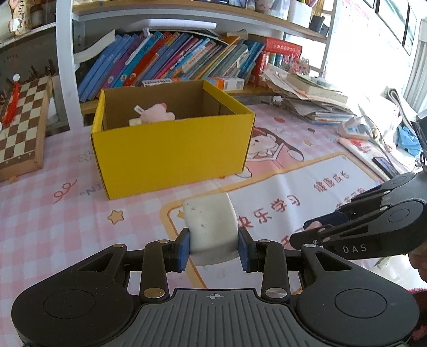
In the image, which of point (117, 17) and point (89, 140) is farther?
point (117, 17)

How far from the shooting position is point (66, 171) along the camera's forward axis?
33.6 cm

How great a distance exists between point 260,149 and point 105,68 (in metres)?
0.49

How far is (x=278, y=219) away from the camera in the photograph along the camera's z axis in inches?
11.96

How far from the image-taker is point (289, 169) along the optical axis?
0.41m

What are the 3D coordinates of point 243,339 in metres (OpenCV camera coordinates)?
(0.007, 0.041, 0.039)

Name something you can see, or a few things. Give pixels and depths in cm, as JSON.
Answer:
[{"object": "white foam block", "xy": [211, 226], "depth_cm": 14.6}, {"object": "pink plush toy", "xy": [157, 113], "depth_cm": 38.6}, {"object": "open yellow cardboard box", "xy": [170, 148], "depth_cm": 28.6}]

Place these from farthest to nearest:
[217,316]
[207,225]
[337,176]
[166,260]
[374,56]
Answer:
[374,56], [337,176], [207,225], [166,260], [217,316]

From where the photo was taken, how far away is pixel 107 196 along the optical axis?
0.991 feet

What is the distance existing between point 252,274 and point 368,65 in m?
1.85

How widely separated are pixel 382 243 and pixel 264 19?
719 millimetres

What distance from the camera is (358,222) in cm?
13.3

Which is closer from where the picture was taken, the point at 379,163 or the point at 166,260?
the point at 166,260

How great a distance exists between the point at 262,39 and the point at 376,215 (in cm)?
80.4

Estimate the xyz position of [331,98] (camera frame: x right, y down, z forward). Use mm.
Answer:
(402, -262, 601)

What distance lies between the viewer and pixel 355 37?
1001mm

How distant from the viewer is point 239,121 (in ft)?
1.00

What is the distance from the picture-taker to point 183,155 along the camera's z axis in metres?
0.30
